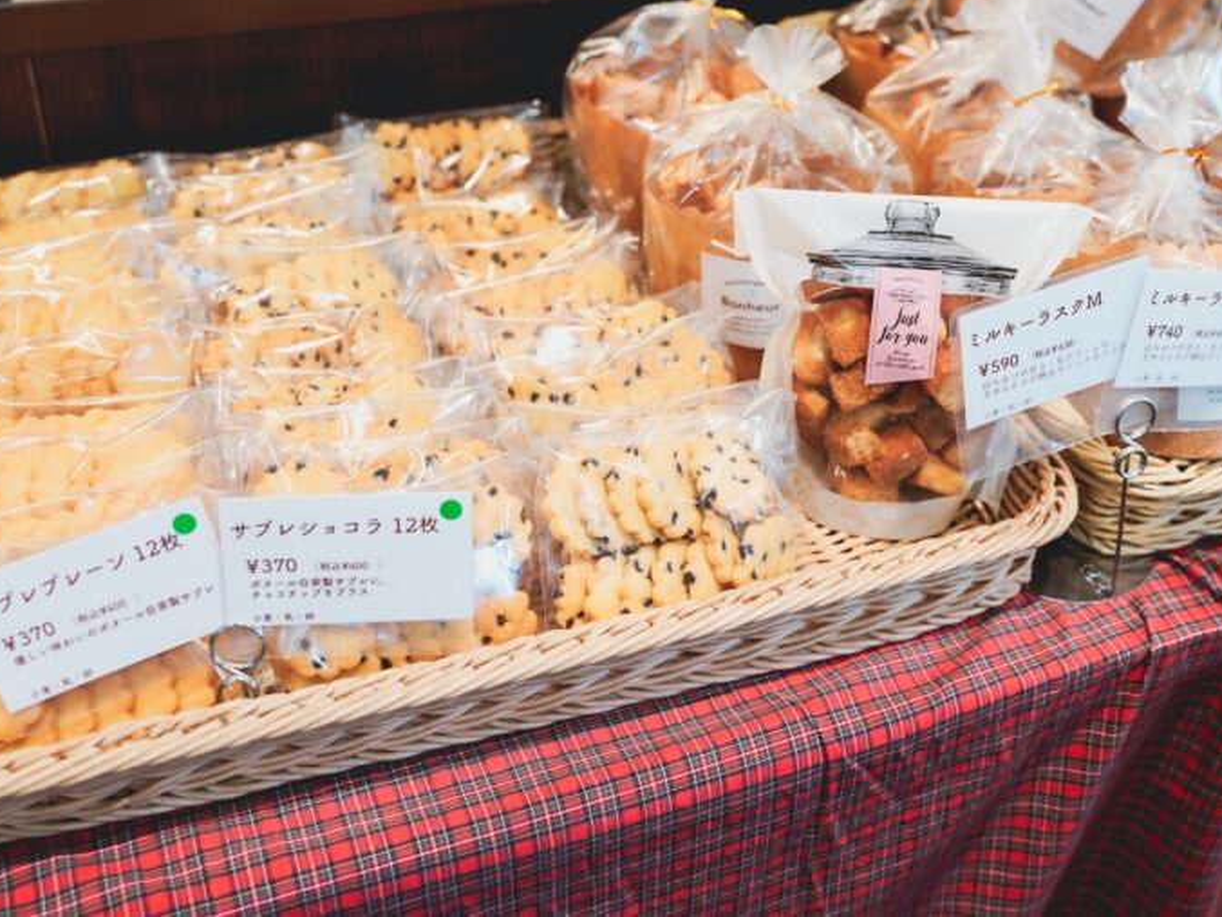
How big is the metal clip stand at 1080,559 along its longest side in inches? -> 3.7
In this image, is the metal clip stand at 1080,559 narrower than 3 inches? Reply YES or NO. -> YES
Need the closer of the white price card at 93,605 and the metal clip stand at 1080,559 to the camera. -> white price card
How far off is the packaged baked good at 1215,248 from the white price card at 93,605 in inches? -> 19.0
